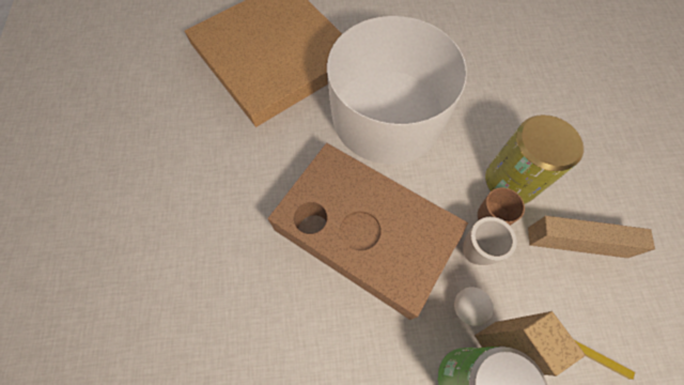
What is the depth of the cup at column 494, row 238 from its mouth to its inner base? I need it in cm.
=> 5.5
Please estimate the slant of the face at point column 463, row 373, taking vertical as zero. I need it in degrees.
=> 0
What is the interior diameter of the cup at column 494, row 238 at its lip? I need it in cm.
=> 4.2
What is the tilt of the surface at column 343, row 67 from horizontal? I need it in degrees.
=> 88
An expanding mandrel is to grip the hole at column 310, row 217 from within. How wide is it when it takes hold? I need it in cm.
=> 4.1
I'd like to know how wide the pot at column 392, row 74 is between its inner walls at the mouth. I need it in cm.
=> 17.2
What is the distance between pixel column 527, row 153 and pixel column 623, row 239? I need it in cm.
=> 16.1
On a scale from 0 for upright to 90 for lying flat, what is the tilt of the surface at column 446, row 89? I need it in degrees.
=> 2
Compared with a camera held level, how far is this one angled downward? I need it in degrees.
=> 67
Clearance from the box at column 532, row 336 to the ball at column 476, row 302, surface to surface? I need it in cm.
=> 0.7
